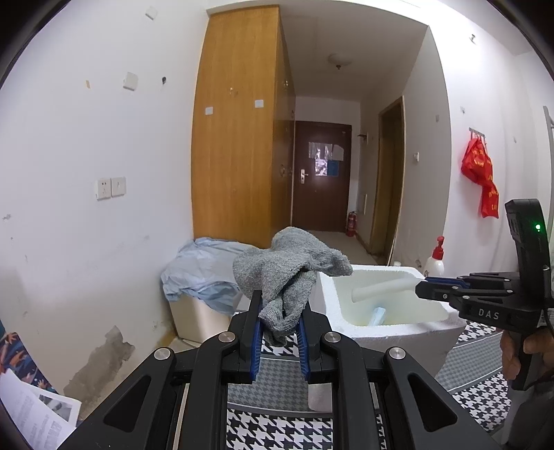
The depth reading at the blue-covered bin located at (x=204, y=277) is 1105 mm.
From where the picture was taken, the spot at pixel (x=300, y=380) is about 287 mm away.
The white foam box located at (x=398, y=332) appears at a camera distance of 172 mm.
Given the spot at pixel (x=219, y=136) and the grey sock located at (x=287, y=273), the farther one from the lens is the spot at pixel (x=219, y=136).
